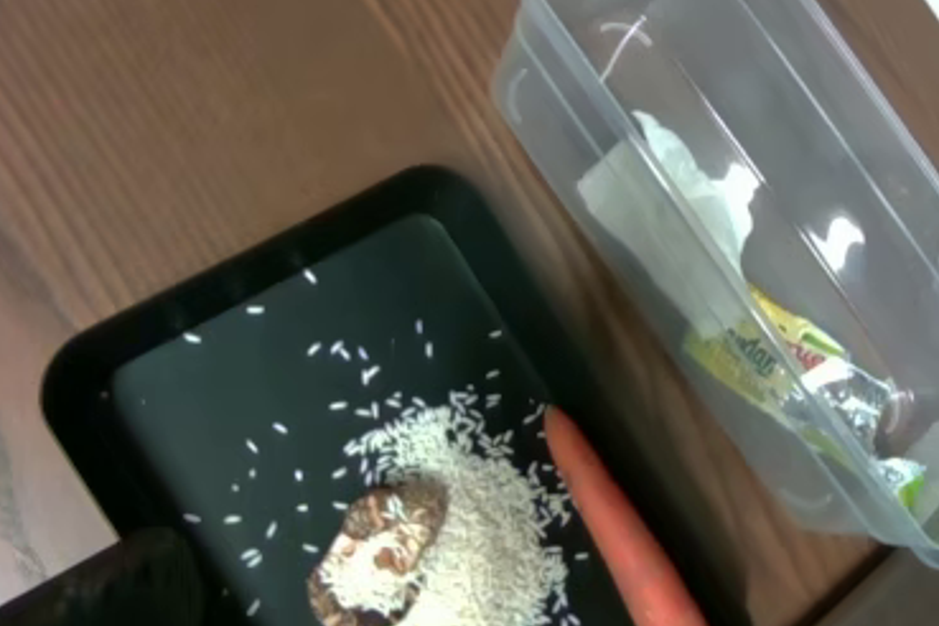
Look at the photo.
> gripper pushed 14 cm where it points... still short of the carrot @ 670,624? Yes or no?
yes
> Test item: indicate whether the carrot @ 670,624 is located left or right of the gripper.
Right!
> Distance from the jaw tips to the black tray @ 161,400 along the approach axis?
The black tray @ 161,400: 21.1 cm.
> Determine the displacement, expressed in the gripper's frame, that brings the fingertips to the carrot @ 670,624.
In the end effector's own frame, reaching the carrot @ 670,624 takes a move of 3.7 cm to the right, 23.0 cm down and 19.0 cm forward.
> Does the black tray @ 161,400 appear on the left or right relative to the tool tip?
From what I can see, left.
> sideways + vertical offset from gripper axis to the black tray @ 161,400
It's 17.6 cm to the left and 12.4 cm down.
